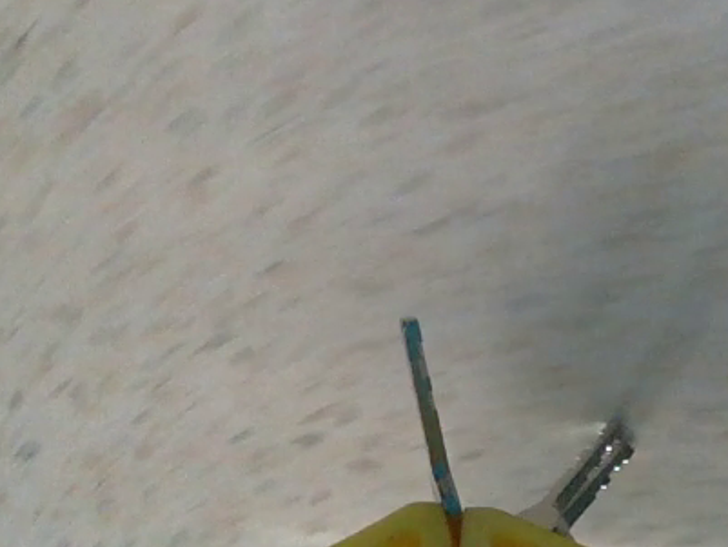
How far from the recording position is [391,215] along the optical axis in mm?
128

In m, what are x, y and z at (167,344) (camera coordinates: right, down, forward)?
(-0.039, 0.014, 0.150)

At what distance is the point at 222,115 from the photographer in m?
0.137

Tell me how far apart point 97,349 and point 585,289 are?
103mm

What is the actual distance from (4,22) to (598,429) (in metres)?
0.141

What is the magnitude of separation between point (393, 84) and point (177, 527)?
0.104m

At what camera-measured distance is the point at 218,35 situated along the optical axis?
5.31 inches

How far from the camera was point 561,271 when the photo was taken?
118 mm

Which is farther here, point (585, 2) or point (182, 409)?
point (182, 409)

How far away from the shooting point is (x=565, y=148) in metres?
0.115

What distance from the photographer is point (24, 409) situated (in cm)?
16.8

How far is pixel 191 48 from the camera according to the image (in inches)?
5.41

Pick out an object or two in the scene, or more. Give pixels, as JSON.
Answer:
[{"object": "key", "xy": [431, 417]}]

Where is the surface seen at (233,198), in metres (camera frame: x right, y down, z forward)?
(-0.024, -0.014, 0.139)

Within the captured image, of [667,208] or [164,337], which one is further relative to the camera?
[164,337]

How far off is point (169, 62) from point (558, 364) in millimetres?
91

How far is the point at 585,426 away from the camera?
12.1 centimetres

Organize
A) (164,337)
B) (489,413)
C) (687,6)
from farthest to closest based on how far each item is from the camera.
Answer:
(164,337)
(489,413)
(687,6)
